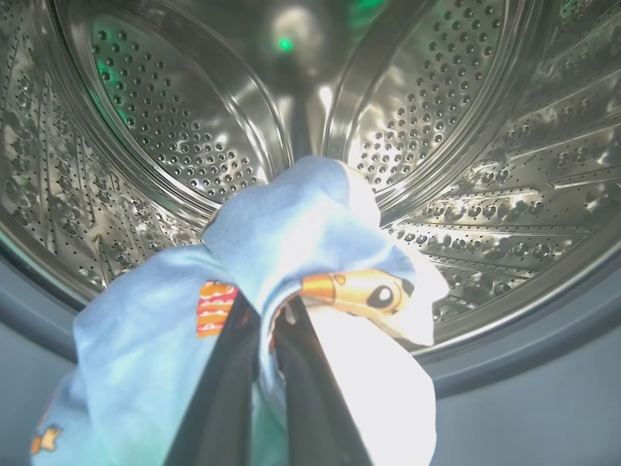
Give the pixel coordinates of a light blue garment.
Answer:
[308, 219]

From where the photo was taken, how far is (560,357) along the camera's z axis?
15.3 centimetres

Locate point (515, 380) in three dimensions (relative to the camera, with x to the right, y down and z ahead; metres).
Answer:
(0.095, 0.069, 0.157)

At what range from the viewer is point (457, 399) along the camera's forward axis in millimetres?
162

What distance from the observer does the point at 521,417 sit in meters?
0.147

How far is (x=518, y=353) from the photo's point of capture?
16.5cm

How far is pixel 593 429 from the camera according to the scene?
13.2 centimetres

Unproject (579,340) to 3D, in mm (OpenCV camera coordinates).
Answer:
(120, 48, 153)

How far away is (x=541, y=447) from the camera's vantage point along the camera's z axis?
0.137 m

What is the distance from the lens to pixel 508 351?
16.8 cm

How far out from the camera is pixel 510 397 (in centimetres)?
15.4
